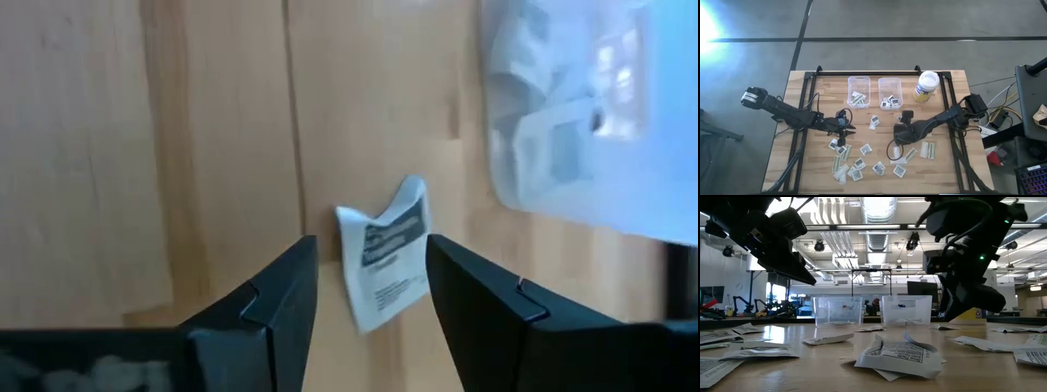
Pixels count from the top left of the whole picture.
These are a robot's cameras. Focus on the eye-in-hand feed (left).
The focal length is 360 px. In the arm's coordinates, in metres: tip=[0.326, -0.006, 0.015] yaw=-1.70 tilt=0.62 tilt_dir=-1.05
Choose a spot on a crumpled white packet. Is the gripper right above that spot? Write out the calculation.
Crumpled white packet: at (383, 256)
Where the gripper would land: (337, 242)
Error right in the image ≈ 0.021 m
Error up in the image ≈ -0.006 m
Image right, in the arm's axes = (cos(yaw), sin(yaw)) = (cos(-1.70), sin(-1.70)) = (-0.129, -0.992)
Image up, in the arm's axes = (-sin(yaw), cos(yaw)) = (0.992, -0.129)
Move = error right * image right + error up * image up = 0.021 * (-0.129, -0.992) + (-0.006) * (0.992, -0.129) = (-0.009, -0.020) m
Target = tip + move = (0.326, -0.006) + (-0.009, -0.020) = (0.317, -0.026) m
Distance to move = sqrt((-0.009)^2 + (-0.020)^2) = 0.022 m
Lined up (within 0.02 m)? 0.022 >= 0.02, so no
